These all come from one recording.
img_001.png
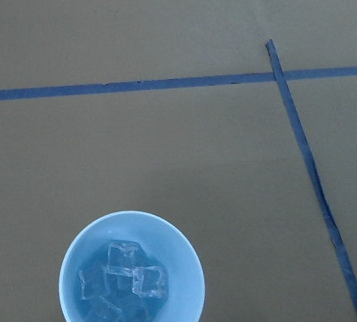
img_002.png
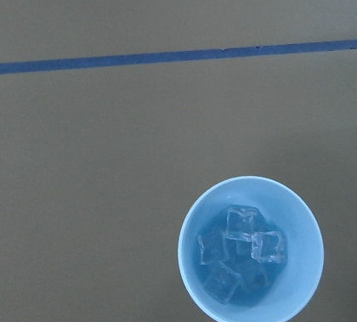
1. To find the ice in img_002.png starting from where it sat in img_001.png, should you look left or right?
right
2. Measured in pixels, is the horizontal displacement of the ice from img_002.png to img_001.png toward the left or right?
left
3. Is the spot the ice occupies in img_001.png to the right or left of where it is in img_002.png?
left
